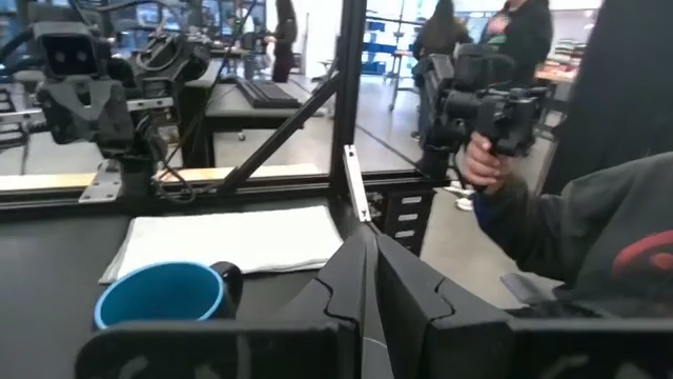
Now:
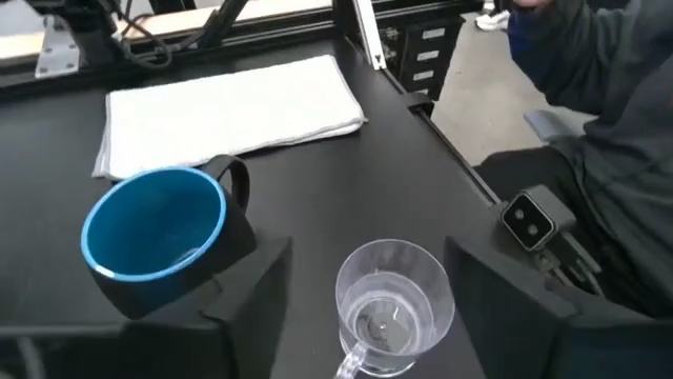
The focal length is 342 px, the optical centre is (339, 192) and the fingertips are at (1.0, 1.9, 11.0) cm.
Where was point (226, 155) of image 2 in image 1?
[228, 261]
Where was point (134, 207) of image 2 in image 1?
[144, 290]
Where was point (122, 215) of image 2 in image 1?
[134, 296]
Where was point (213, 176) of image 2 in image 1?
[215, 271]
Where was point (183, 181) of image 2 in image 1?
[189, 272]
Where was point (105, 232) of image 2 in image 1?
[117, 308]
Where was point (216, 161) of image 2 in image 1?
[218, 264]
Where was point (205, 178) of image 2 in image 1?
[208, 270]
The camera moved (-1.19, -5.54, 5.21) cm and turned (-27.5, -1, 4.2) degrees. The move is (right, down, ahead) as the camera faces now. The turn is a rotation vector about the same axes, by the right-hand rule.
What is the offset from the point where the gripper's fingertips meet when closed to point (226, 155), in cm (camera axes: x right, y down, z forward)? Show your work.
Match in image 1: (228, 261)
Lens distortion: small
Without the rotation = (228, 261) rotated by (27.5, 1, -4.2) degrees = (232, 102)
Shift in y = 102 - 155 = -53 px
Pixels from centre = 102 - 192 = -90 px
Depth = (focal length × move down - pixels from centre × move ahead) / shift = (342 × (-5.54) - (-90) × 5.21) / (-53) = (-1894.68 - (-468.9)) / (-53) = -1425.78 / (-53) = 26.9 cm
Right of the camera = (x - centre x) × depth / focal length = (226 - 339) × 26.9 / 342 = -8.9 cm
Down from the camera = (y - centre y) × depth / focal length = (155 - 192) × 26.9 / 342 = -2.9 cm
Offset = (right, down, depth) - fingertips = (-8.9, -2.9, 26.9) - (1.0, 1.9, 11.0) = (-9.9, -4.8, 15.9) cm
Between the fingers? no
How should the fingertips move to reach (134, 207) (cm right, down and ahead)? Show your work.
Match in image 1: (144, 290)
Lens distortion: small
Without the rotation = (144, 290) rotated by (27.5, 1, -4.2) degrees = (159, 136)
Shift in y = 136 - 207 = -71 px
Pixels from centre = 136 - 192 = -56 px
Depth = (focal length × move down - pixels from centre × move ahead) / shift = (342 × (-5.54) - (-56) × 5.21) / (-71) = (-1894.68 - (-291.76)) / (-71) = -1602.92 / (-71) = 22.6 cm
Right of the camera ≈ -13.8 cm
Down from the camera ≈ 1.0 cm
Offset = (right, down, depth) - fingertips = (-13.8, 1.0, 22.6) - (1.0, 1.9, 11.0) = (-14.8, -0.9, 11.6) cm
Between the fingers? no
